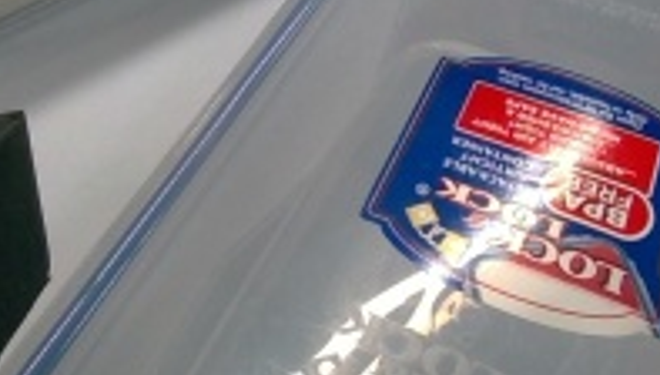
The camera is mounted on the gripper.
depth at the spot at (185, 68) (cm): 23.7
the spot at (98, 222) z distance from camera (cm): 20.3
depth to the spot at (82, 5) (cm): 25.2
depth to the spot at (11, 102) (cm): 22.7
